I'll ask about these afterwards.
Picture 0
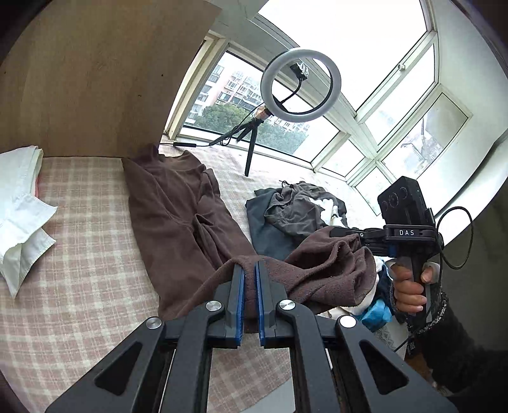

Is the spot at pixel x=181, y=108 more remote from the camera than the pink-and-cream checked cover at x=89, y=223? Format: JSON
{"answer": true}
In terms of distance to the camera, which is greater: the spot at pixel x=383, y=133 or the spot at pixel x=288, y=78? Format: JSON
{"answer": "spot at pixel x=383, y=133"}
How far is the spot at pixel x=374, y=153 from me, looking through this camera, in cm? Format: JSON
{"answer_cm": 136.4}
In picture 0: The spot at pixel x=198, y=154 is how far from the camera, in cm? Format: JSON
{"answer_cm": 55.3}
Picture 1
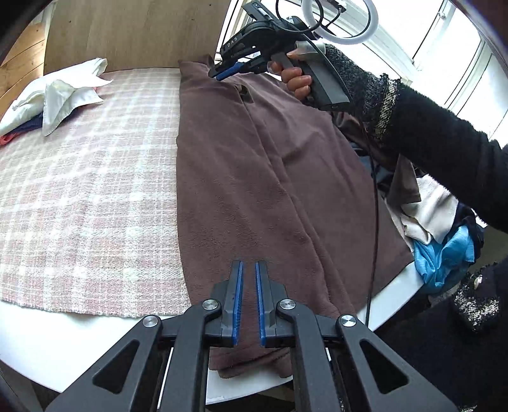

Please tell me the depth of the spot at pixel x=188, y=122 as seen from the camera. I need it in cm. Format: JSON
{"answer_cm": 21.5}
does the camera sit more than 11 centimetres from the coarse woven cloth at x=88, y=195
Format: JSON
{"answer": true}
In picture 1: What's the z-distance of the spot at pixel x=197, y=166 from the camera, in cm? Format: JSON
{"answer_cm": 18.3}
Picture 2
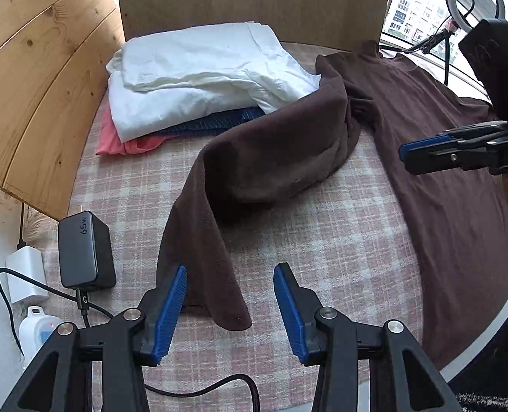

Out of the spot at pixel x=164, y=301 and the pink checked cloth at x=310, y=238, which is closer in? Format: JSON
{"answer": "spot at pixel x=164, y=301"}
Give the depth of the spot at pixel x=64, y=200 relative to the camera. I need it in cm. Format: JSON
{"answer_cm": 19.0}
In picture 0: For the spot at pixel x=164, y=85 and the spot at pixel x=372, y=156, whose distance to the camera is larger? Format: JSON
{"answer": "spot at pixel x=372, y=156"}
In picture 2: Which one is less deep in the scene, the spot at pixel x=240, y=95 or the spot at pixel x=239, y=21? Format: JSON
{"answer": "spot at pixel x=240, y=95"}
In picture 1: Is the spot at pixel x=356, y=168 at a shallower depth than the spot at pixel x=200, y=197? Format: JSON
{"answer": false}
